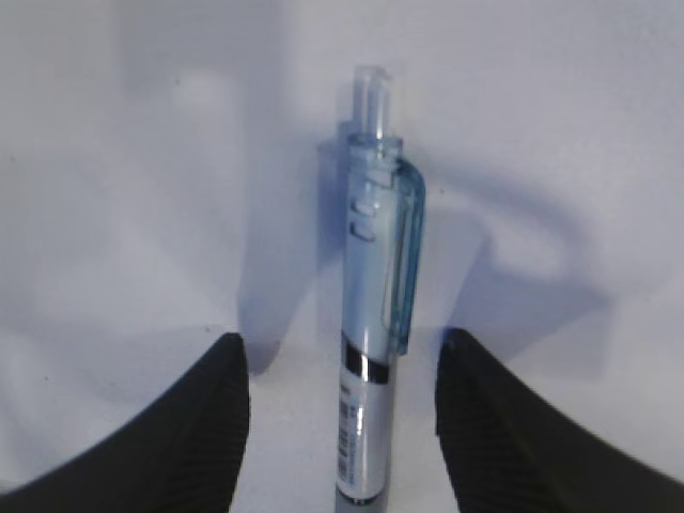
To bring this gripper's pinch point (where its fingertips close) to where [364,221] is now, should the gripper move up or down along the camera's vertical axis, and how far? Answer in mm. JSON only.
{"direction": "up", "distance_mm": 28}

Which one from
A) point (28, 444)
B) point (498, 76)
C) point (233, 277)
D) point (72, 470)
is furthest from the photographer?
point (28, 444)

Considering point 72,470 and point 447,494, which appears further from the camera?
point 447,494

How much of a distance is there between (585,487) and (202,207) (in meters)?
0.087

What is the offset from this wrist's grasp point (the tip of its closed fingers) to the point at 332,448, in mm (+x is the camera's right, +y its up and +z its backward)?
(-2, -28, -12)

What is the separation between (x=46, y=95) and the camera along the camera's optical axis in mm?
110

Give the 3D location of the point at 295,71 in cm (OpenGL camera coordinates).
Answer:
(-1.0, 3.2, -10.2)

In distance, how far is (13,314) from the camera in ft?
0.429

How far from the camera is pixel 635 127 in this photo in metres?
0.098

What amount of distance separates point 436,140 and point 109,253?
3.06 inches

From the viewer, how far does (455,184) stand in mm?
106

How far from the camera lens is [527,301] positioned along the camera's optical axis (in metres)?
0.113

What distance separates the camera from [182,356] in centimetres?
12.9

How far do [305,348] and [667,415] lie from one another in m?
0.083

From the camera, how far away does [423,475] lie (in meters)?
0.132

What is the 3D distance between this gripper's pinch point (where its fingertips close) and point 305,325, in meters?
0.009

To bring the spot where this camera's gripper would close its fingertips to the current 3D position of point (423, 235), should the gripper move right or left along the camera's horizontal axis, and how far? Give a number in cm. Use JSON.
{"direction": "right", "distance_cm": 1.8}

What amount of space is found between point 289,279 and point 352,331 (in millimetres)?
19

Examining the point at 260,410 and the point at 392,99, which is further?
the point at 260,410

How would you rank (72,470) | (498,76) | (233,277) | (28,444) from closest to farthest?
(72,470)
(498,76)
(233,277)
(28,444)

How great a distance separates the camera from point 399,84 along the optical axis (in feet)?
0.331

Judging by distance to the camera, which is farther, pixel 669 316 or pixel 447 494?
pixel 447 494

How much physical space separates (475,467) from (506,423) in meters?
0.019

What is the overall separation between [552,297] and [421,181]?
3.8cm

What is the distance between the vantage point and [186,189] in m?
0.114

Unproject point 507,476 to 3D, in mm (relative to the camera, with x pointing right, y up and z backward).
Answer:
(24, -35, -77)

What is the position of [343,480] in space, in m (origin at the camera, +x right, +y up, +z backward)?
(0.000, -0.059, -0.127)
